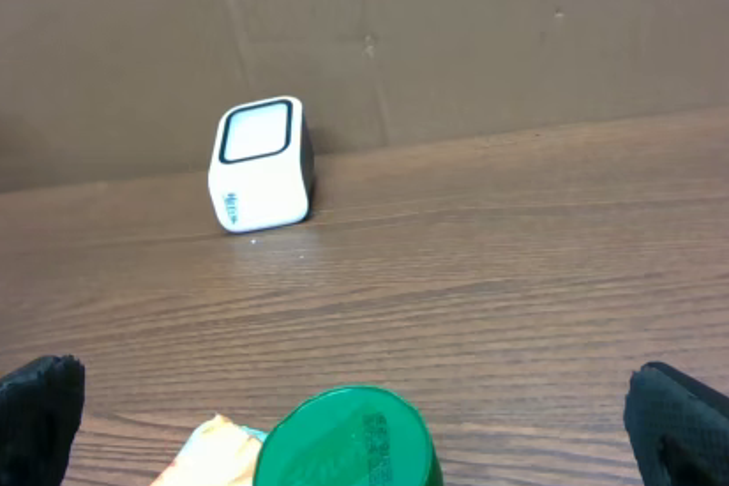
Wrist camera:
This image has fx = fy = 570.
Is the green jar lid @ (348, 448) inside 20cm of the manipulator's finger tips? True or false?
true
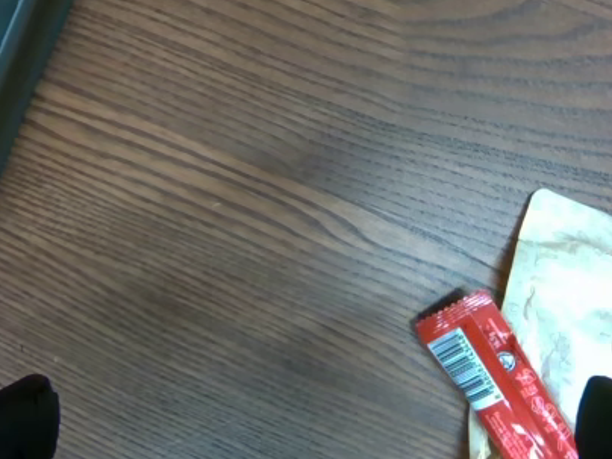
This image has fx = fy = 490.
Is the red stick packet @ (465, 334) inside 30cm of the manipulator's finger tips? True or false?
true
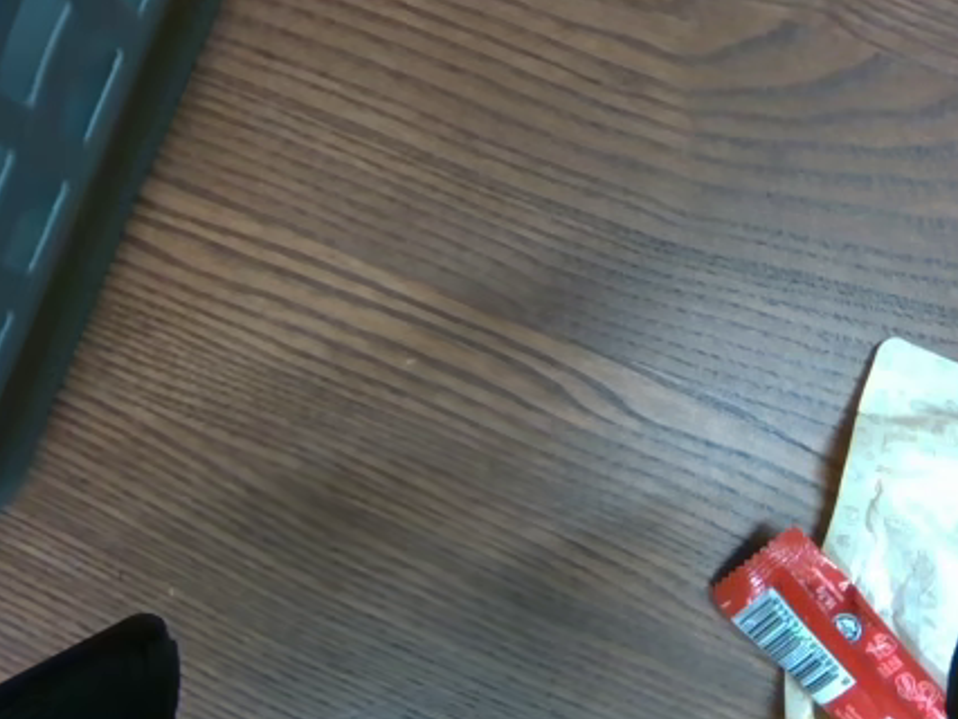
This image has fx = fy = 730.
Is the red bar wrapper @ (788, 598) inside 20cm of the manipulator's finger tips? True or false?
true
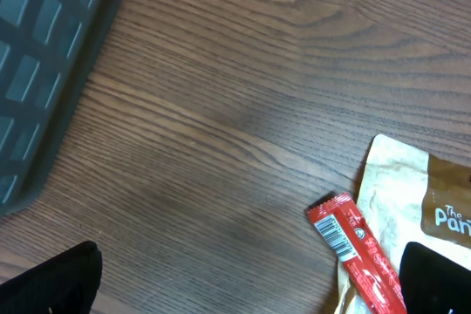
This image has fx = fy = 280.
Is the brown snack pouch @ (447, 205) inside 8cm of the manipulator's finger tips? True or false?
false
